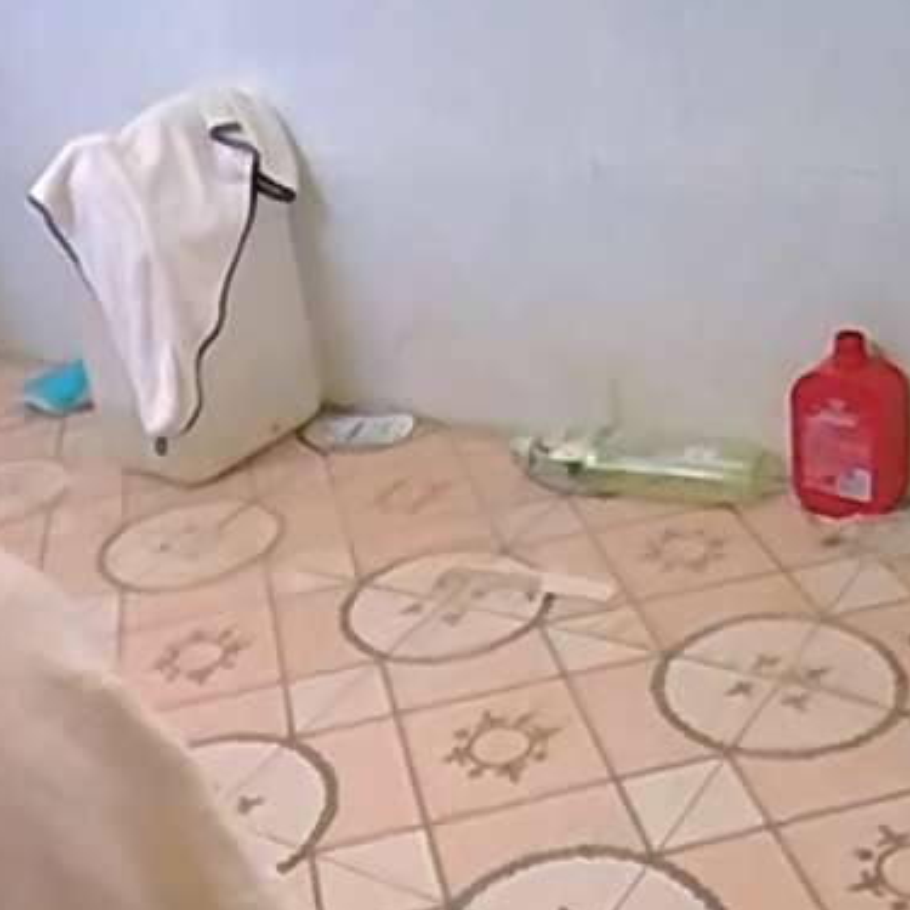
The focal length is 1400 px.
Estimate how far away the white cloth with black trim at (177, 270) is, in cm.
138.8
